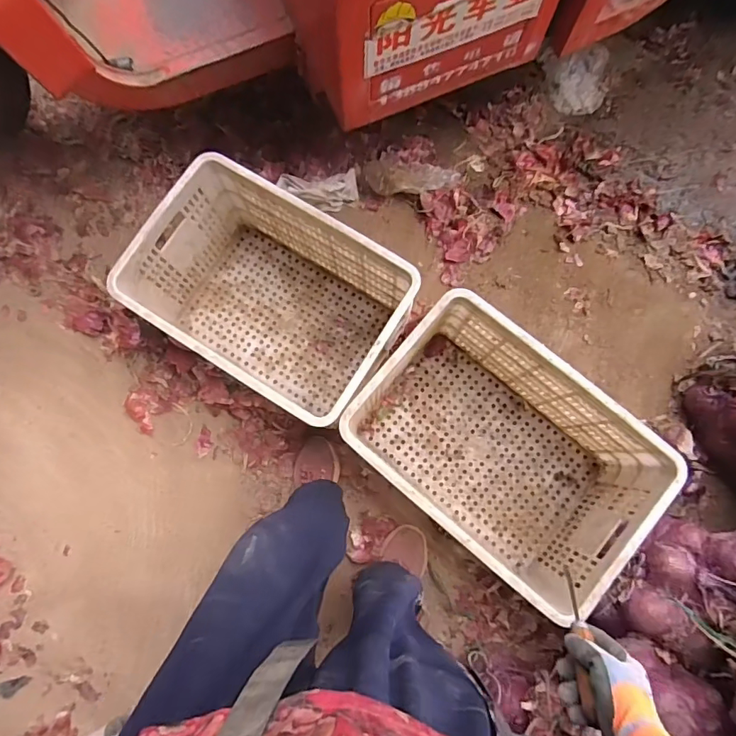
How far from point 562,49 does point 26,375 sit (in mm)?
1409

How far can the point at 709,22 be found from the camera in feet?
4.078

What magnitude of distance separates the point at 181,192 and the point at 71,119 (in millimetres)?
593

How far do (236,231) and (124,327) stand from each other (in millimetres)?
351

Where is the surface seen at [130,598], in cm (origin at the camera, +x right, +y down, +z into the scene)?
(-54.0, 52.4, 108.0)

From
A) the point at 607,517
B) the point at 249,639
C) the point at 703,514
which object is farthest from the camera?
the point at 703,514

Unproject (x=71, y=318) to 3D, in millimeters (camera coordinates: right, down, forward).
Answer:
(-733, -122, 1173)

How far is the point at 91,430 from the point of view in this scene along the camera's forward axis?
1143mm

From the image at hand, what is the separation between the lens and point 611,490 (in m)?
0.970

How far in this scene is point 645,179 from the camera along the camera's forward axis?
47.38 inches

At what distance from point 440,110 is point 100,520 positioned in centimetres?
131.4

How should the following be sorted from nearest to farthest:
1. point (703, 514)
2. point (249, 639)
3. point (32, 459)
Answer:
1. point (249, 639)
2. point (703, 514)
3. point (32, 459)

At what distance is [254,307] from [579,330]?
31.04 inches

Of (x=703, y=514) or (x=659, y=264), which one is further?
(x=659, y=264)

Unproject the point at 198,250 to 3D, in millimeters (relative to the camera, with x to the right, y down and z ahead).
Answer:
(-392, -271, 1095)

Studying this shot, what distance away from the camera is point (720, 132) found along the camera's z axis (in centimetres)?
122.1

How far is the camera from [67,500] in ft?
3.690

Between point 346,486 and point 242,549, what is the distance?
48.2cm

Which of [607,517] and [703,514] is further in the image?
[703,514]

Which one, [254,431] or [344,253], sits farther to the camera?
[254,431]

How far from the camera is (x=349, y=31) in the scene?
73.8 cm

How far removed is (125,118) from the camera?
4.077ft

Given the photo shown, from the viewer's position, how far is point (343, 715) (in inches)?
12.22
